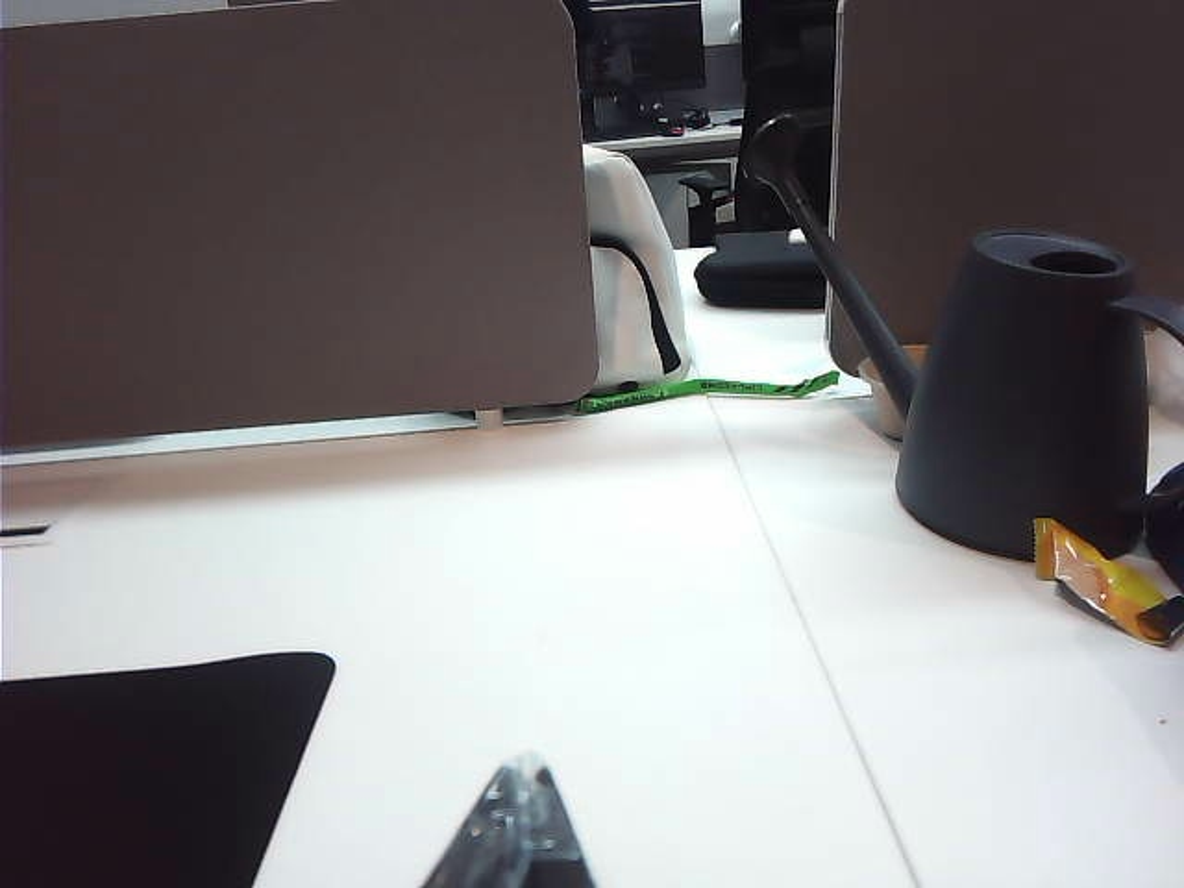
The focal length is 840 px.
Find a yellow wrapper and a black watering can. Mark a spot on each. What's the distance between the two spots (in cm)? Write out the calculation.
Yellow wrapper: at (1105, 581), depth ≈ 44.9 cm
Black watering can: at (1018, 391), depth ≈ 47.8 cm
Offset across the image ≈ 10.8 cm
Depth offset = 47.8 - 44.9 = 2.9 cm
Distance = sqrt(offset across the image^2 + depth offset^2) = sqrt(10.8^2 + 2.9^2) = 11.2 cm
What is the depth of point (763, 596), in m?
0.484
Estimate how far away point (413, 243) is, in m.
0.669
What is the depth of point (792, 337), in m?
0.926
